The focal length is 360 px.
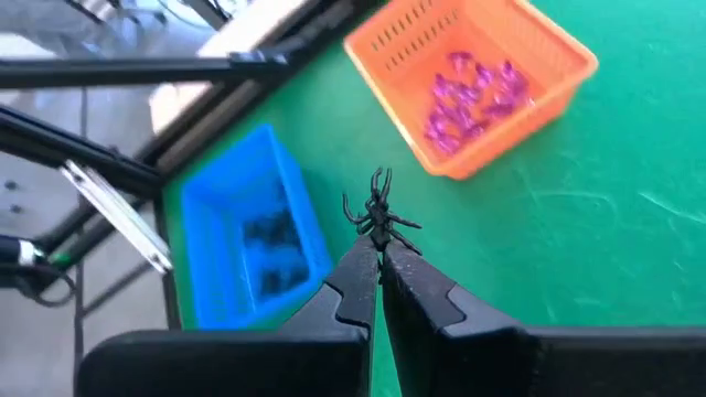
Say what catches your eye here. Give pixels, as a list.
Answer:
- tiny black plastic spider [378, 213]

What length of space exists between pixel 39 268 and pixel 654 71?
71.2cm

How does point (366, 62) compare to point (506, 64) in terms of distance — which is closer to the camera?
point (506, 64)

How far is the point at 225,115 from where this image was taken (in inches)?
16.44

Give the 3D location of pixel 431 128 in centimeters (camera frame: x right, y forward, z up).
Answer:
(6.6, 29.4, 5.6)

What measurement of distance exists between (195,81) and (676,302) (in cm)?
41.5

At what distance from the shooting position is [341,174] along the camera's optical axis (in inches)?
13.06

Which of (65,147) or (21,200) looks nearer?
(65,147)

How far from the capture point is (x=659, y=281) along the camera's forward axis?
7.87 inches

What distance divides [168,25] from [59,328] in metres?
1.997

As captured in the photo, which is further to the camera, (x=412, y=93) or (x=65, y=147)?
(x=65, y=147)

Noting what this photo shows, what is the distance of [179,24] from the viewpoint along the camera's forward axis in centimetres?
239.6

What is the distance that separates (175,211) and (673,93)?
47.2 centimetres

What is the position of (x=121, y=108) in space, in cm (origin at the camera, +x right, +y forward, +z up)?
(-161.9, 252.3, 62.3)

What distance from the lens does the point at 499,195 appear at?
10.14 inches

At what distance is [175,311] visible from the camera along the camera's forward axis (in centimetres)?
37.8

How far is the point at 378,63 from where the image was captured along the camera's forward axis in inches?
12.47

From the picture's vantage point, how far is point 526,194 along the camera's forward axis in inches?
9.79
